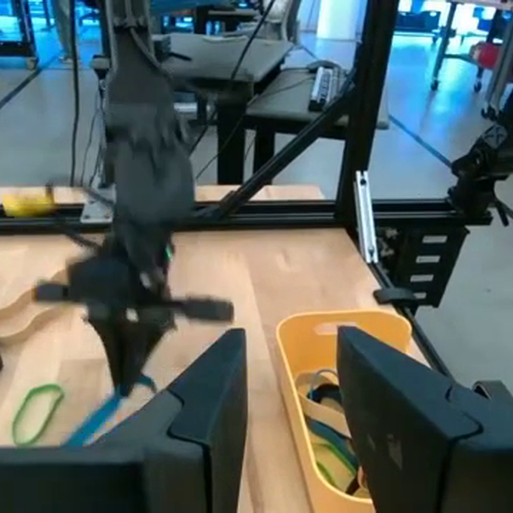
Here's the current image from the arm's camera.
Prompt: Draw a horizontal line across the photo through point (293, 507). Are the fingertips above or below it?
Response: Above

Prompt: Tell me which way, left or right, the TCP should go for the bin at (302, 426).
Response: Right

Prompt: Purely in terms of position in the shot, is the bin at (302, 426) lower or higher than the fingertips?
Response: Lower

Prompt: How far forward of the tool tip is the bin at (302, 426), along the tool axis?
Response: About 0.200 m

